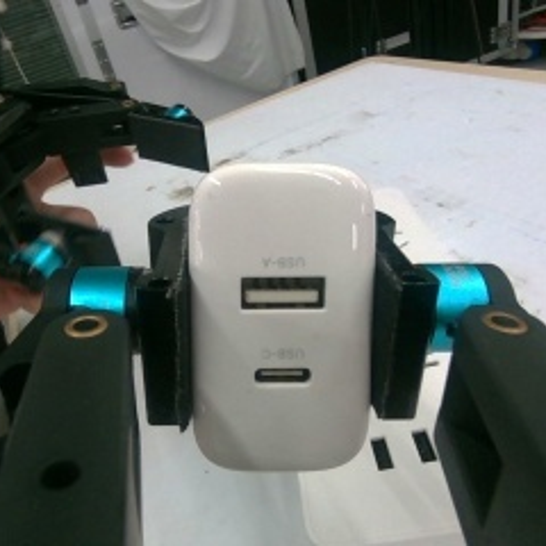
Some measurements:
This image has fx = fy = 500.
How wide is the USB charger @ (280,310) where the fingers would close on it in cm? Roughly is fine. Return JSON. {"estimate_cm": 3}
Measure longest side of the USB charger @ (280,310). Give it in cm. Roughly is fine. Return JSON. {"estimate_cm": 6}
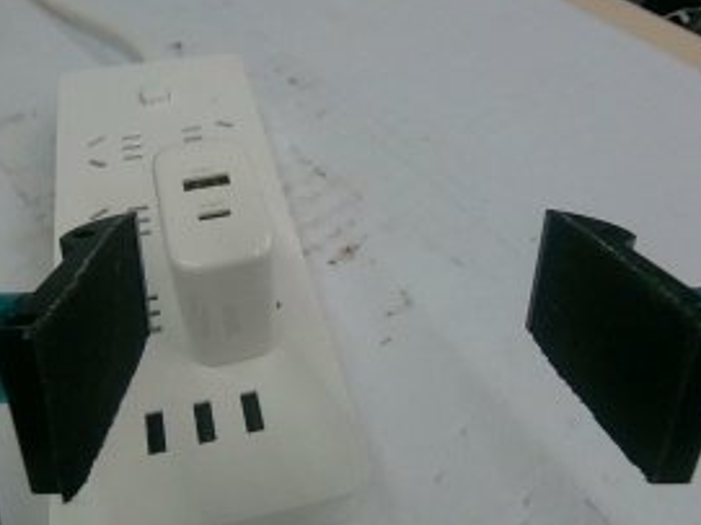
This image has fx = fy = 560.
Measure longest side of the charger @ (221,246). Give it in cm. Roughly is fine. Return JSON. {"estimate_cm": 6}
